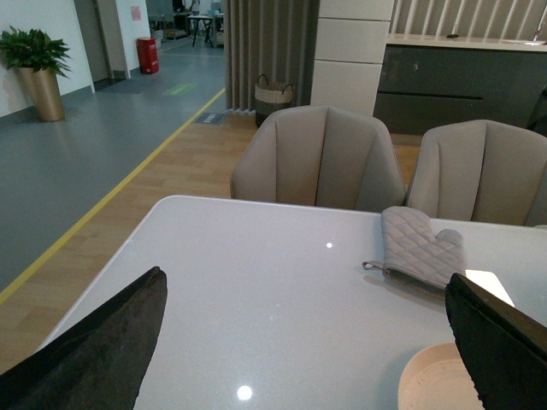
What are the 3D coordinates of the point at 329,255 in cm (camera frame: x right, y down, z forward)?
(10.9, 8.9, 65.9)

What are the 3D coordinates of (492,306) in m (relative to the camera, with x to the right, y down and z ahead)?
(0.054, 0.024, 0.082)

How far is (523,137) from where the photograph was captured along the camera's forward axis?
0.85 meters

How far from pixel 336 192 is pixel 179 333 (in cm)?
58.5

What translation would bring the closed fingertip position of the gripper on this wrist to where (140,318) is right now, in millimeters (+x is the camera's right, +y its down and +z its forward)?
(-41, 5, -19)

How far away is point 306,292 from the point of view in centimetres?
56.9

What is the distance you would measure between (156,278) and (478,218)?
39.97 inches

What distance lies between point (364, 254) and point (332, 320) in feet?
0.61

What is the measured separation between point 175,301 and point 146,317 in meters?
0.49

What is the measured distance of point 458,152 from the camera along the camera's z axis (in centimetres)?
87.9

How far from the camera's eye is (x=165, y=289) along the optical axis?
100 mm

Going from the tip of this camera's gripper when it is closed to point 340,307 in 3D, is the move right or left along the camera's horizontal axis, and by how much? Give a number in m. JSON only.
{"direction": "right", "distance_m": 0.099}

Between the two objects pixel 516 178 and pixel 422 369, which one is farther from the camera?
pixel 516 178

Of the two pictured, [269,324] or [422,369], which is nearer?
[422,369]

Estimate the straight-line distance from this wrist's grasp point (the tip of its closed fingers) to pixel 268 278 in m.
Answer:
0.51

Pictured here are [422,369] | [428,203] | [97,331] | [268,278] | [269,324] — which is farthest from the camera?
[428,203]

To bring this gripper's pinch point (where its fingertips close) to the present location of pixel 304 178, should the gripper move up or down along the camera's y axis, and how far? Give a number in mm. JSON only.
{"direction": "up", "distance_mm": 106}

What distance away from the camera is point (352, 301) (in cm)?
55.3

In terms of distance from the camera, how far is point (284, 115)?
34.17 inches

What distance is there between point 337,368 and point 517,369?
41.3 centimetres

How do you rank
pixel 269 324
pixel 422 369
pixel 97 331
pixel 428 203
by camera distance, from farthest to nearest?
1. pixel 428 203
2. pixel 269 324
3. pixel 422 369
4. pixel 97 331

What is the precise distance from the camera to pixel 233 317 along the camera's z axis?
0.52 metres

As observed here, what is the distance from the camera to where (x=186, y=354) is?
1.512 feet

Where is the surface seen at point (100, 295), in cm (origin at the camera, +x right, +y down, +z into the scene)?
(-28.2, 14.0, 55.4)

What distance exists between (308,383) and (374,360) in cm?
9.8

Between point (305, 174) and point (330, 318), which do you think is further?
point (305, 174)

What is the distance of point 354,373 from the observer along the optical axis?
44.0 cm
